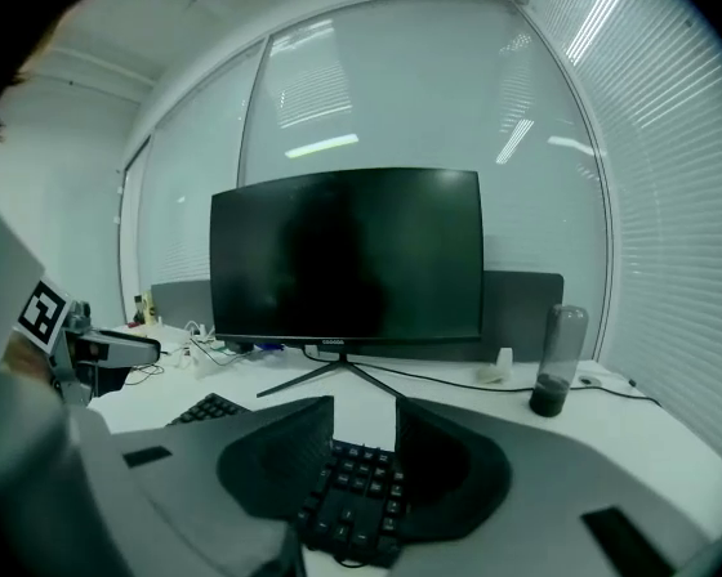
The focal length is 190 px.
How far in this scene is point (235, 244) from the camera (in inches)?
15.21

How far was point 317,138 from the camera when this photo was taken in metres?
0.53

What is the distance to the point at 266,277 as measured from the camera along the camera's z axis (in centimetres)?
38.5

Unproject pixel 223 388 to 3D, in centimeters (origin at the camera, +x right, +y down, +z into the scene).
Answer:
(-32.0, 22.9, 36.6)

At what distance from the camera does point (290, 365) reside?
48.4 cm

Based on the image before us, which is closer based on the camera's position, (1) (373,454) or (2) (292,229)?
(1) (373,454)

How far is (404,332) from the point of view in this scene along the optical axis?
1.212 feet

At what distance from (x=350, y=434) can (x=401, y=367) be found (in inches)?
8.97

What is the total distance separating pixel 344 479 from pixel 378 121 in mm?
777

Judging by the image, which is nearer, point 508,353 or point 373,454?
point 373,454

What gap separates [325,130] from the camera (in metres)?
0.52

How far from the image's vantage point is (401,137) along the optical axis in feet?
1.53

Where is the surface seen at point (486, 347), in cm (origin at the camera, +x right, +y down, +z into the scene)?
(31.5, 14.4, 42.5)

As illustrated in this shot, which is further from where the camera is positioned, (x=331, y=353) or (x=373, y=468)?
(x=331, y=353)

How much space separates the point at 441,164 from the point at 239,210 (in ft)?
1.68

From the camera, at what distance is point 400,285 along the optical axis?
0.37m

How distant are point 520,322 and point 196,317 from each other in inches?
46.15

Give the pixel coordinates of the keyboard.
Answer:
[353, 488]
